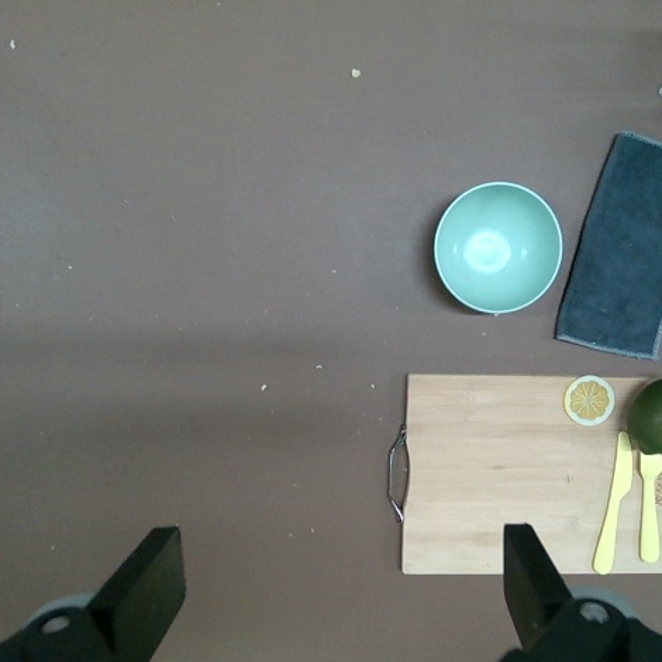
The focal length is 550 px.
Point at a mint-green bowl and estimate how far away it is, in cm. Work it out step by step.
Position in the image: (497, 242)
Endpoints: (497, 182), (497, 313)
Apparent size = 313 - 182 = 131 px
Actual size ≈ 13.6 cm
Depth = focal length · actual size / apparent size = 550 · 13.6 / 131 = 57.1 cm
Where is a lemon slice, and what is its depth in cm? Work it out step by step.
Position in the image: (589, 396)
Endpoints: (564, 400), (614, 400)
Apparent size = 614 - 564 = 50 px
Actual size ≈ 5.9 cm
Depth = focal length · actual size / apparent size = 550 · 5.9 / 50 = 64.9 cm
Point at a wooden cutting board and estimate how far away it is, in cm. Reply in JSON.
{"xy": [500, 457], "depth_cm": 62.3}
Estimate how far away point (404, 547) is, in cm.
63.0
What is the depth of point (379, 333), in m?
0.614
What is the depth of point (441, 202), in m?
0.602
